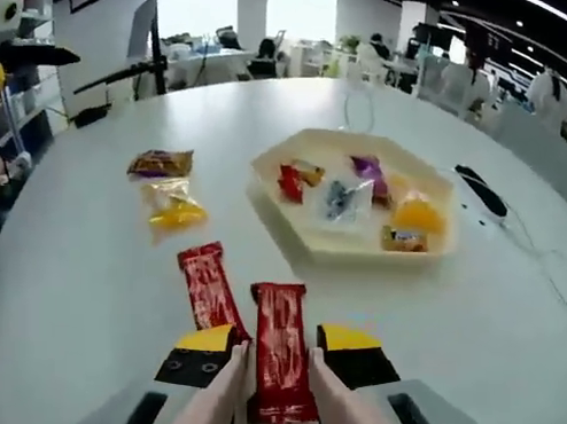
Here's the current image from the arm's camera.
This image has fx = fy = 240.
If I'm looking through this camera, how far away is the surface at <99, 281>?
Around 14.7 cm
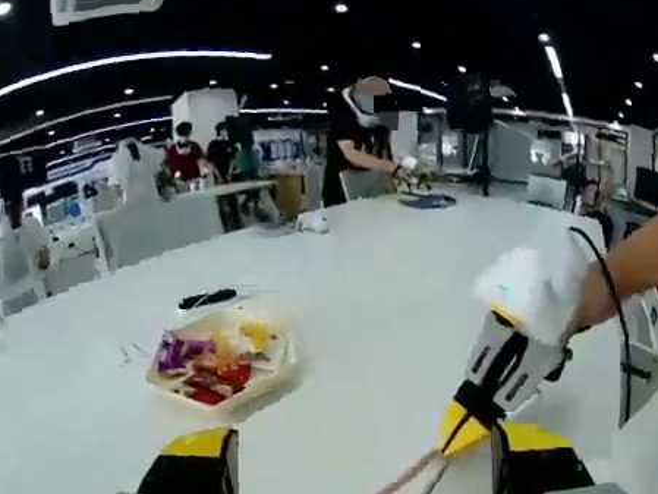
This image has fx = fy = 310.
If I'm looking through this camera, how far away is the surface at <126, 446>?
Around 19.2 cm
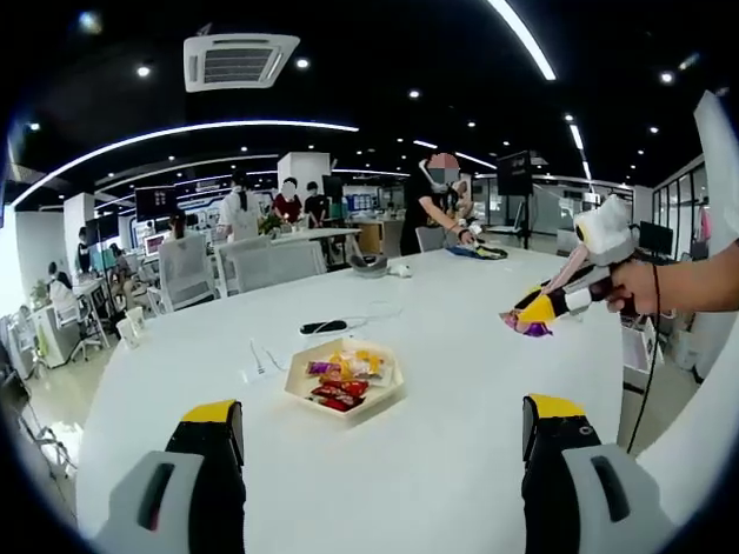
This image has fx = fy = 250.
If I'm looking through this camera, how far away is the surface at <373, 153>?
Around 561.7 cm
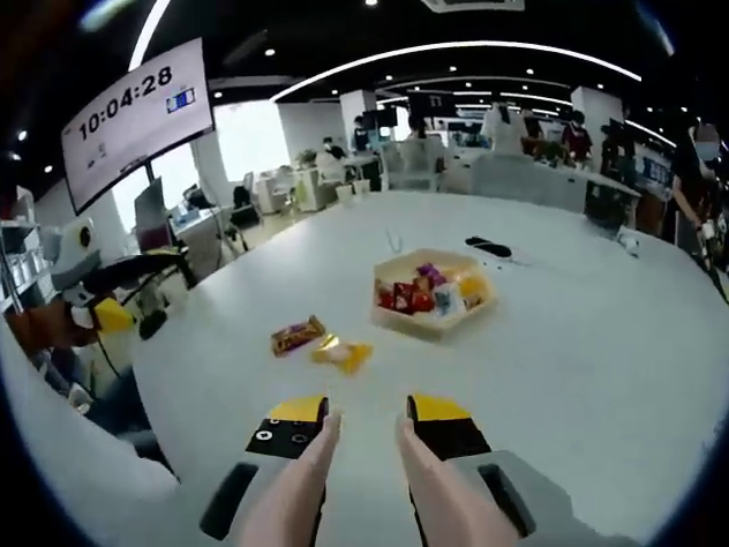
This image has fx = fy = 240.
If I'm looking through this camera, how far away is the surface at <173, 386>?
Around 28.5 cm
